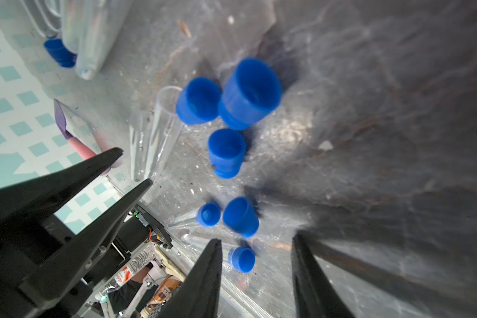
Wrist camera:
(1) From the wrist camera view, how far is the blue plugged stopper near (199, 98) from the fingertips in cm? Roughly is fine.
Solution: 8 cm
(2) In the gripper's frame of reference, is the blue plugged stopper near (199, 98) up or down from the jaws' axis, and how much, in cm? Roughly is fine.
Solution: 7 cm up
